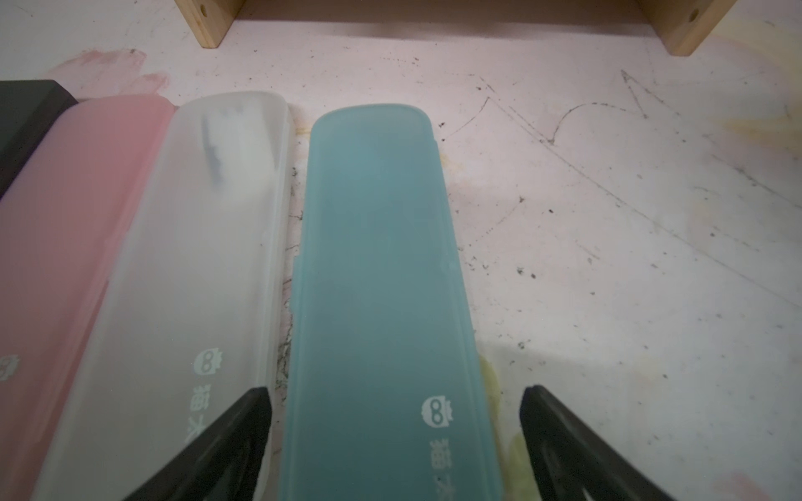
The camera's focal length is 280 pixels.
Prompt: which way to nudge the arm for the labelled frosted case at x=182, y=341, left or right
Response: left

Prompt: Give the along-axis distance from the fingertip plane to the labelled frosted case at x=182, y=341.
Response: 2.6 centimeters

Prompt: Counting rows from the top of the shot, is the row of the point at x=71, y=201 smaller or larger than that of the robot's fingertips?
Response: smaller

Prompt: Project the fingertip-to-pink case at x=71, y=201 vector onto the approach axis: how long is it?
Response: 8.2 centimeters

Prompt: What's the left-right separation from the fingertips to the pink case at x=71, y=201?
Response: 17.4 centimeters to the left

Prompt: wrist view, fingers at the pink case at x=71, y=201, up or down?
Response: up

